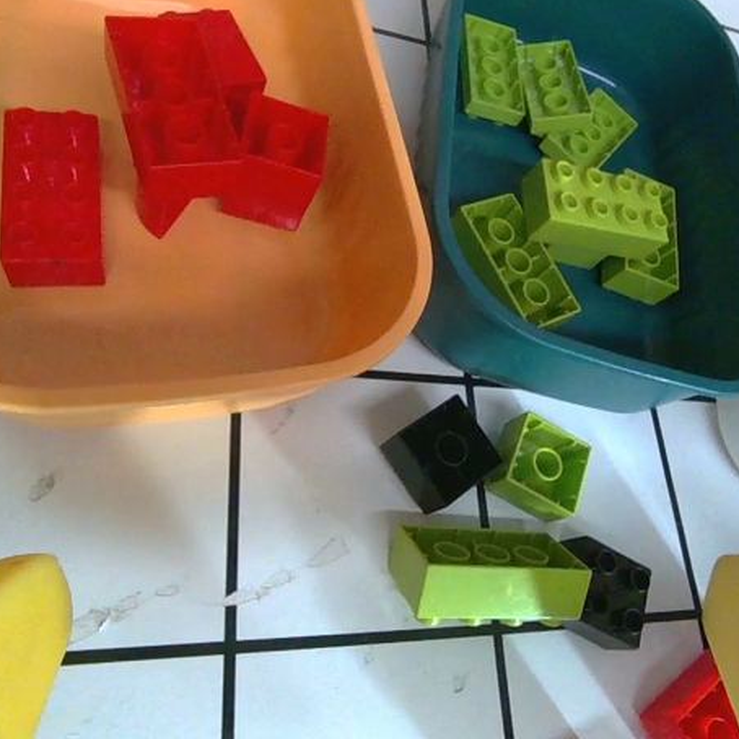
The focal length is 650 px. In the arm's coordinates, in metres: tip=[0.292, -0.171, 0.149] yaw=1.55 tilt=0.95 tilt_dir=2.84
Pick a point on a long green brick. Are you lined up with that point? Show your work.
Long green brick: pixel (489, 570)
Going straight down, the gripper lands at: (227, 623)
Error right in the picture ~ 0.079 m
Error up in the picture ~ 0.017 m
Picture right, in the arm's axes = (cos(yaw), sin(yaw)) = (cos(1.55), sin(1.55)) = (0.021, 1.000)
Picture up, in the arm's axes = (-sin(yaw), cos(yaw)) = (-1.000, 0.021)
Move = error right * picture right + error up * picture up = 0.079 * (0.021, 1.000) + 0.017 * (-1.000, 0.021) = (-0.015, 0.079) m
Target = tip + move = (0.292, -0.171) + (-0.015, 0.079) = (0.277, -0.092) m
Distance to move = sqrt((-0.015)**2 + 0.079**2) = 0.080 m
Lined up (within 0.02 m)? 0.080 >= 0.02, so no
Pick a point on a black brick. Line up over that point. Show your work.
Black brick: pixel (438, 451)
Going straight down, the gripper lands at: (227, 623)
Error right in the picture ~ 0.068 m
Error up in the picture ~ 0.059 m
Picture right, in the arm's axes = (cos(yaw), sin(yaw)) = (cos(1.55), sin(1.55)) = (0.021, 1.000)
Picture up, in the arm's axes = (-sin(yaw), cos(yaw)) = (-1.000, 0.021)
Move = error right * picture right + error up * picture up = 0.068 * (0.021, 1.000) + 0.059 * (-1.000, 0.021) = (-0.058, 0.069) m
Target = tip + move = (0.292, -0.171) + (-0.058, 0.069) = (0.234, -0.102) m
Distance to move = sqrt((-0.058)**2 + 0.069**2) = 0.090 m
Lined up before moving (within 0.02 m)? 0.090 >= 0.02, so no
